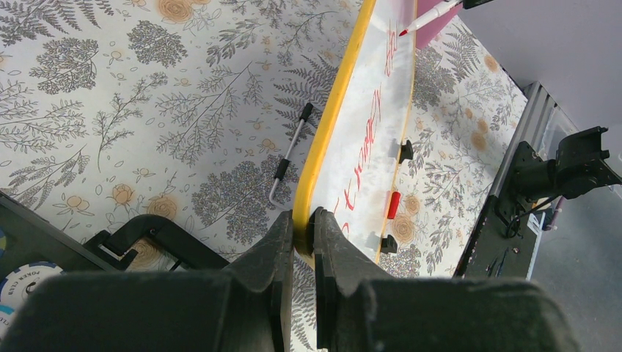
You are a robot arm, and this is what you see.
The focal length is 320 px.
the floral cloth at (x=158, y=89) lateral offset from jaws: 16.9 cm to the left.
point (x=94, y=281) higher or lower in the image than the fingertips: Lower.
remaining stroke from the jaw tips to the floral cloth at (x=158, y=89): 21.8 cm.
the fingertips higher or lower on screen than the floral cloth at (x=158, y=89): Lower.
